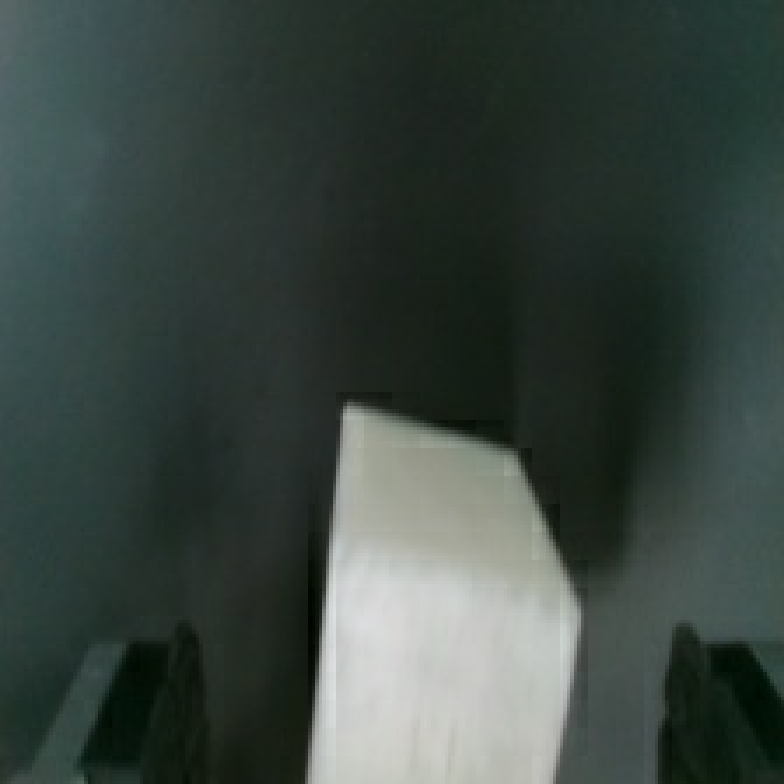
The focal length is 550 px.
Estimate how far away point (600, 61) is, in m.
0.09
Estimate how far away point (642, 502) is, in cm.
9.7
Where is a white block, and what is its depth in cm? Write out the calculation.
Location: (439, 596)
Opposite edges: (327, 593), (578, 616)
Apparent size = √((578 − 327)² + (616 − 593)²) = 252 px
True size ≈ 3.0 cm
Distance from the camera = focal length × true size ÷ apparent size = 550 × 3.0 ÷ 252 = 6.5 cm
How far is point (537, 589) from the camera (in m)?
0.07
